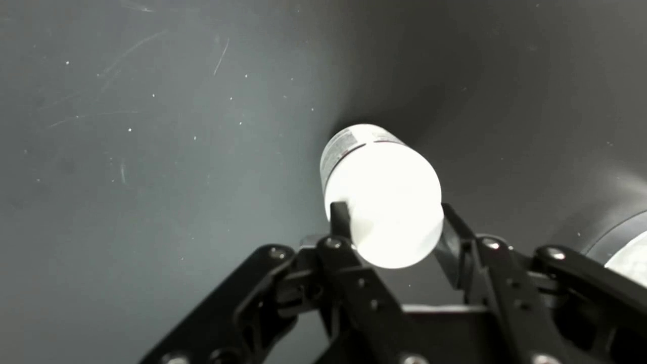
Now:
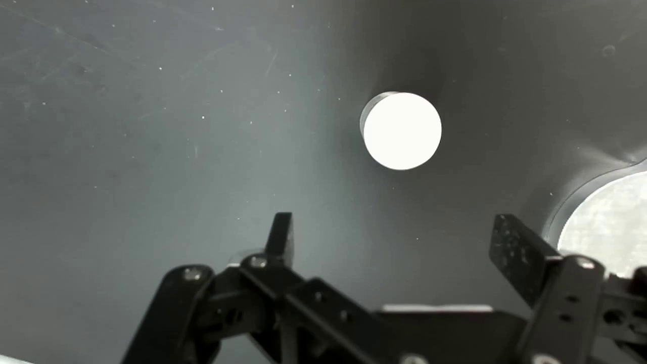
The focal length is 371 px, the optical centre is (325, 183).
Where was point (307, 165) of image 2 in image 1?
[271, 193]
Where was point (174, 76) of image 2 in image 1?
[88, 73]
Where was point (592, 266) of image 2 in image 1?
on the gripper
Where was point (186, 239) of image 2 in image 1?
[116, 282]
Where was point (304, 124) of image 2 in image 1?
[266, 141]
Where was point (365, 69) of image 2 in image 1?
[347, 70]
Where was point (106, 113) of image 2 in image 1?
out of view
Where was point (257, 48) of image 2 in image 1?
[201, 38]
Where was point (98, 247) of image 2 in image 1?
[2, 291]
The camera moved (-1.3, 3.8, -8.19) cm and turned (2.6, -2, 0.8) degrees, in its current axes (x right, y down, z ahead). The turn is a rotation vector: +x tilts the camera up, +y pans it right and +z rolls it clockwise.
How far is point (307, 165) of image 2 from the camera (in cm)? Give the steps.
Match in image 1: (271, 193)
Lens distortion: small
Corrected for the turn = (271, 193) rotated by (-2.6, 2, -0.8) degrees = (284, 210)
Parallax in y = 210 − 165 = 45 px
Pixels from centre = 210 − 183 = 27 px
Depth = (focal length × move down − pixels from centre × move ahead) ÷ parallax = (371 × 3.8 − 27 × (-8.19)) ÷ 45 = (1409.8 − (-221.13)) ÷ 45 = 1630.93 ÷ 45 = 36.2 cm
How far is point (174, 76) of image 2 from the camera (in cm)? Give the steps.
Match in image 1: (88, 73)
Lens distortion: small
Corrected for the turn = (88, 73) rotated by (-2.6, 2, -0.8) degrees = (107, 96)
Parallax in x = 107 − 174 = -67 px
Pixels from centre = 107 − 325 = -218 px
Depth = (focal length × move right − pixels from centre × move ahead) ÷ parallax = (371 × (-1.3) − (-218) × (-8.19)) ÷ (-67) = (-482.3 − 1785.42) ÷ (-67) = -2267.72 ÷ (-67) = 33.8 cm
